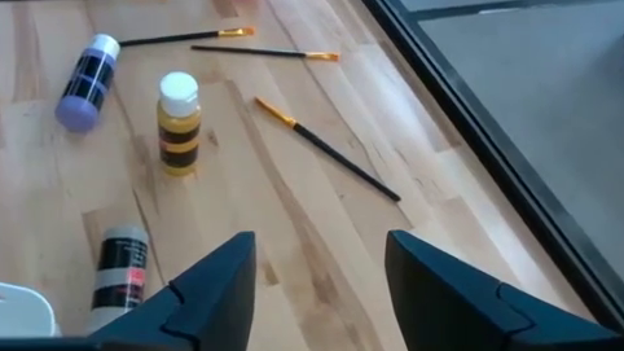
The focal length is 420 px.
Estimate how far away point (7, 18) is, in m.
0.430
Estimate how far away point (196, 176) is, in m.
0.383
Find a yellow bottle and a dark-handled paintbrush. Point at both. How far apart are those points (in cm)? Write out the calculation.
Yellow bottle: at (179, 106), depth ≈ 30.8 cm
Dark-handled paintbrush: at (247, 30), depth ≈ 49.7 cm
Offset in the image plane ≈ 12.7 cm
Depth offset = 49.7 − 30.8 = 18.9 cm
Straight-line distance = √(offset in the image plane² + depth offset²) = √(12.7² + 18.9²) = 22.8 cm
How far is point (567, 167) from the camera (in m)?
1.743
